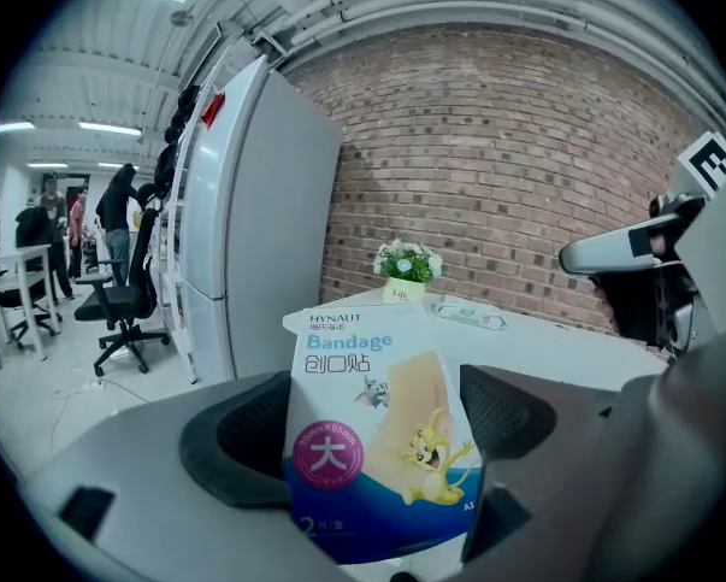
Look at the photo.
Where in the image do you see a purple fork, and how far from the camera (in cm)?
I can't spot any purple fork.
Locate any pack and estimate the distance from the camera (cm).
(377, 444), 6.2 cm
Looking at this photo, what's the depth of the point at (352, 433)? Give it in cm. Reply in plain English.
It's 6.6 cm away.
